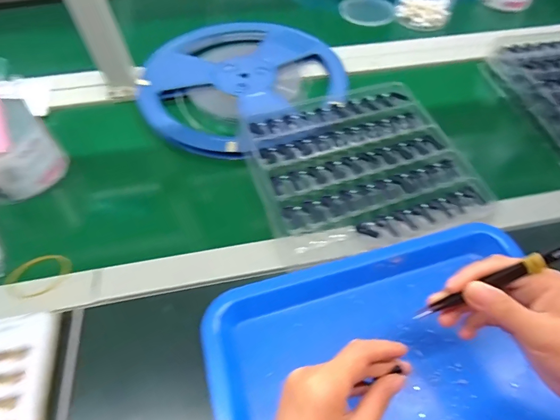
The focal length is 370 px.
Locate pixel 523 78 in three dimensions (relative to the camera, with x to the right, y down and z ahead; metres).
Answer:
(0.373, -0.202, 0.533)

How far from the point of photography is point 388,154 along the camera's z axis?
47.2 centimetres

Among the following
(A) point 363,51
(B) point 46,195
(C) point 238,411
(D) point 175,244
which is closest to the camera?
(C) point 238,411

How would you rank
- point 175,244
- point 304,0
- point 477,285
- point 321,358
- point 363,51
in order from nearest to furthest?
point 477,285, point 321,358, point 363,51, point 175,244, point 304,0

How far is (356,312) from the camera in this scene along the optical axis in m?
0.37

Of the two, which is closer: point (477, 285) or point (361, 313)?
point (477, 285)

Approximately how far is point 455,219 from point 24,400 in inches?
17.71

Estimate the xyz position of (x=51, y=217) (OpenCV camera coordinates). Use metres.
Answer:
(-0.317, 0.010, 0.539)

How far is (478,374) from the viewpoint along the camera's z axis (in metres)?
0.33

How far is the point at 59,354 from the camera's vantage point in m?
0.37

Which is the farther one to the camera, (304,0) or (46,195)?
(304,0)

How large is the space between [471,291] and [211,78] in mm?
491

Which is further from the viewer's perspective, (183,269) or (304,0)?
(304,0)

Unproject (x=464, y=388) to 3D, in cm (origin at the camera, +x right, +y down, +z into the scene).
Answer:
(16.9, 16.4, 32.3)

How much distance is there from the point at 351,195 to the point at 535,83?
0.35 metres

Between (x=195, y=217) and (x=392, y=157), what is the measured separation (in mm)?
558

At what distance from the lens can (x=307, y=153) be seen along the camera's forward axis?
0.47 metres

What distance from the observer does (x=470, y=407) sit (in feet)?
1.03

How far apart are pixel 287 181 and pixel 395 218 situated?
13.6cm

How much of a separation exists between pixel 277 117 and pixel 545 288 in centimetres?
37.8

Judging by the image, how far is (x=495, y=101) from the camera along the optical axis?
1.974 feet

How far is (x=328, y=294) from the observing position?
376 mm

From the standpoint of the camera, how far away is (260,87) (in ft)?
1.87
